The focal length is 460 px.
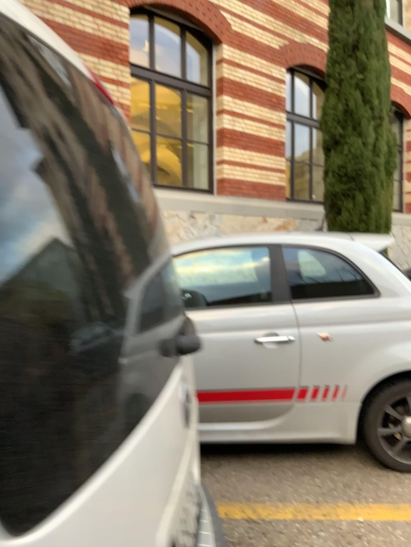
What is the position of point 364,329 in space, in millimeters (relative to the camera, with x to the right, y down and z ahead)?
(944, 365, 2729)

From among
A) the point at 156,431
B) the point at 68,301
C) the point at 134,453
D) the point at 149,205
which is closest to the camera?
the point at 68,301

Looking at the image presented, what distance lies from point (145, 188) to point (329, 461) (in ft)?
7.96

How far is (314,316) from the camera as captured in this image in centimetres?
276

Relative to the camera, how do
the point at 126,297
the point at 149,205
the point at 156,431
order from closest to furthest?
1. the point at 126,297
2. the point at 156,431
3. the point at 149,205

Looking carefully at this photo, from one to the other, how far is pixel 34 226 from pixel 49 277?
0.19 feet

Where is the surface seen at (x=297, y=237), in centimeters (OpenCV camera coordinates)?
(59, -19, 290)

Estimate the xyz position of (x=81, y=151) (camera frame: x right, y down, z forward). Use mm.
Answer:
(-182, -171, 680)

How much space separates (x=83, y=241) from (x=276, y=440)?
257cm

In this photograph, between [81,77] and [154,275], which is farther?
[154,275]

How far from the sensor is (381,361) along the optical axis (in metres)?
2.70

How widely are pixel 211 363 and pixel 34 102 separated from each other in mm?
2313

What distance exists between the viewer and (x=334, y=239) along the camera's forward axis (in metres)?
3.02

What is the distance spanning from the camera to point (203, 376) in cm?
276

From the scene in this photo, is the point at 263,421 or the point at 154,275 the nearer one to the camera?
the point at 154,275

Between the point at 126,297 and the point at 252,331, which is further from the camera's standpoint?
the point at 252,331

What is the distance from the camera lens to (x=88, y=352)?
1.72 feet

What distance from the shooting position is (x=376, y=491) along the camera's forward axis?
2508 mm

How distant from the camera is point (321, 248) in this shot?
292cm

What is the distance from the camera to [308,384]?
2744 millimetres

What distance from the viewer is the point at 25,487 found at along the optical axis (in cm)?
42

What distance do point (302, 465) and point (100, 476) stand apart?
2581mm

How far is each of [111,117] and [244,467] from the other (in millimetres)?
2455
